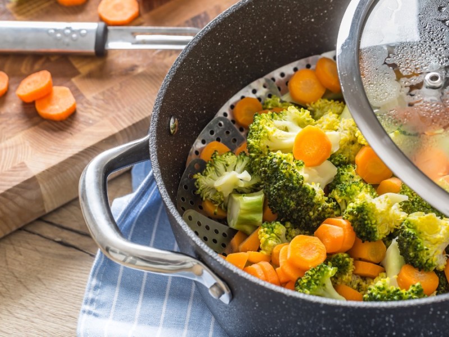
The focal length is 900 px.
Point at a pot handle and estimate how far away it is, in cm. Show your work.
Location: (114, 235)
Edge pixels: (87, 166), (226, 303)
Apparent size = sqrt((226 - 87)**2 + (303 - 166)**2) = 195 px
Real size ~ 11.2 cm
Distance from the camera = focal length * real size / apparent size = 900 * 11.2 / 195 = 51.7 cm
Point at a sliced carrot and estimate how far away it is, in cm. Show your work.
Location: (312, 146)
Edge pixels: (307, 126), (317, 165)
Apparent size = sqrt((317 - 307)**2 + (165 - 126)**2) = 40 px
Real size ~ 2.7 cm
Distance from the camera = focal length * real size / apparent size = 900 * 2.7 / 40 = 60.8 cm
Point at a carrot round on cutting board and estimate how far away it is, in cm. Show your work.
Location: (56, 104)
Edge pixels: (37, 112), (74, 98)
Apparent size = sqrt((74 - 37)**2 + (112 - 98)**2) = 40 px
Real size ~ 3.1 cm
Distance from the camera = focal length * real size / apparent size = 900 * 3.1 / 40 = 69.8 cm
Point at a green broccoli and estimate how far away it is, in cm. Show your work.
Location: (294, 192)
Edge pixels: (264, 156), (320, 223)
Apparent size = sqrt((320 - 264)**2 + (223 - 156)**2) = 87 px
Real size ~ 5.5 cm
Distance from the camera = focal length * real size / apparent size = 900 * 5.5 / 87 = 56.9 cm
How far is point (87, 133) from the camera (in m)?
0.69
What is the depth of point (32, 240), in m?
0.68
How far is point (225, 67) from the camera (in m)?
0.65
